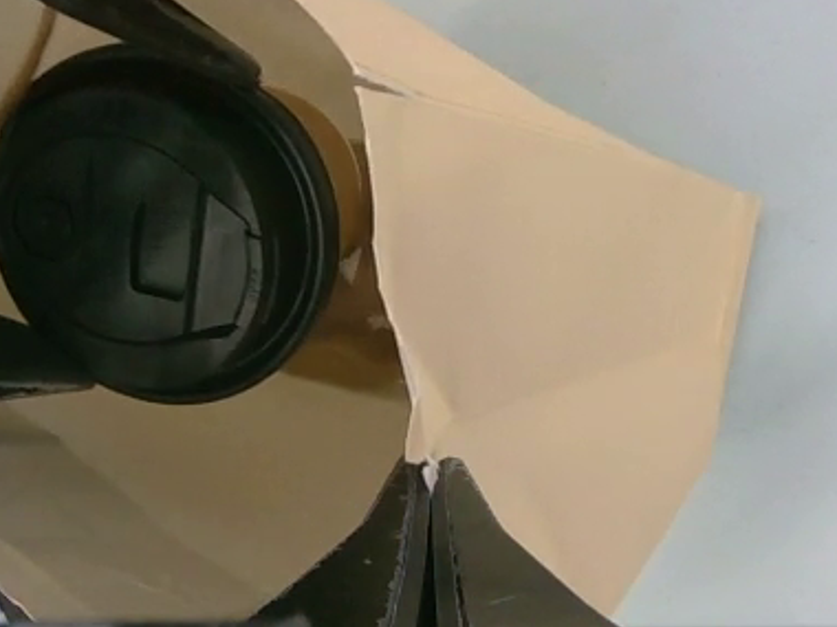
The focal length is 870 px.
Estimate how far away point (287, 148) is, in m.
0.196
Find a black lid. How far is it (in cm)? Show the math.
Location: (161, 207)
Edge pixels: (109, 385), (207, 79)
Size in the image = √((207 - 109)² + (385 - 79)²) = 321 px
Physical size ≈ 7.6 cm
Distance from the camera = focal length × physical size / size in the image = 870 × 7.6 / 321 = 20.6 cm
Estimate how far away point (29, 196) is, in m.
0.201
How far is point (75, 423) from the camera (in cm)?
22.9
